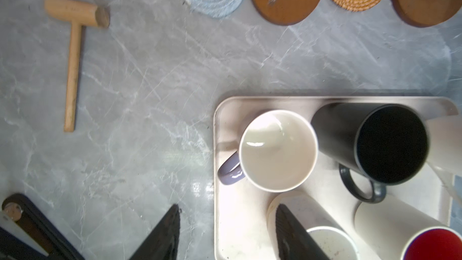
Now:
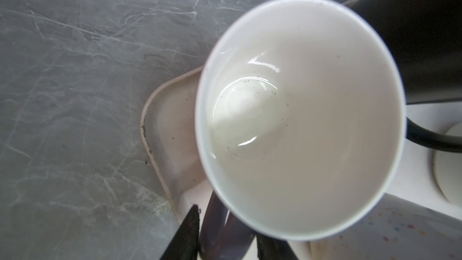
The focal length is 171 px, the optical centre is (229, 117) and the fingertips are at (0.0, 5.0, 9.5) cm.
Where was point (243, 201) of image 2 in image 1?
[246, 167]
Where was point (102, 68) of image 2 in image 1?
[206, 73]
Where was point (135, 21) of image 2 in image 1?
[231, 56]
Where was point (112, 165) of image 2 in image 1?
[193, 121]
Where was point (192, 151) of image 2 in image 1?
[232, 134]
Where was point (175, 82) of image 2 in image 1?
[238, 97]
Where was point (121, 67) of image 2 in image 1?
[215, 76]
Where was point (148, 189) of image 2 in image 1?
[203, 140]
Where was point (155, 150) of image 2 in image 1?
[216, 125]
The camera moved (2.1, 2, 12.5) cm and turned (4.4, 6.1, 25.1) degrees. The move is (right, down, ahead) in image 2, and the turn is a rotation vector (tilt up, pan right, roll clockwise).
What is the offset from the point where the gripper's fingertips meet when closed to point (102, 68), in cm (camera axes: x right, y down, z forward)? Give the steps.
In image 1: (206, 73)
Lens distortion: small
Corrected for the turn = (206, 73) rotated by (-4.4, -6.1, -25.1) degrees = (174, 103)
Parallax in x = 174 - 102 = 72 px
Pixels from centre = 174 - 229 = -55 px
Depth = (focal length * move right - pixels from centre * move ahead) / parallax = (171 * 2.1 - (-55) * 12.5) / 72 = (359.1 - (-687.5)) / 72 = 1046.6 / 72 = 14.5 cm
Right of the camera ≈ -10.8 cm
Down from the camera ≈ -4.0 cm
From the fingertips = (right, down, depth) - fingertips = (-10.8, -4.0, 14.5) - (0.0, 5.0, 9.5) = (-10.8, -9.0, 5.0) cm
Is that point where the fingertips would close? no
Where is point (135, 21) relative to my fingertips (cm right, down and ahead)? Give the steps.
In image 1: (231, 56)
Lens distortion: small
Corrected for the turn = (231, 56) rotated by (-4.4, -6.1, -25.1) degrees = (190, 78)
Parallax in y = 78 - 21 = 57 px
Pixels from centre = 78 - 117 = -39 px
Depth = (focal length * move down - pixels from centre * move ahead) / parallax = (171 * 2 - (-39) * 12.5) / 57 = (342 - (-487.5)) / 57 = 829.5 / 57 = 14.6 cm
Right of the camera ≈ -8.1 cm
Down from the camera ≈ -7.7 cm
From the fingertips = (right, down, depth) - fingertips = (-8.1, -7.7, 14.6) - (0.0, 5.0, 9.5) = (-8.1, -12.7, 5.1) cm
Is that point where the fingertips would close? no
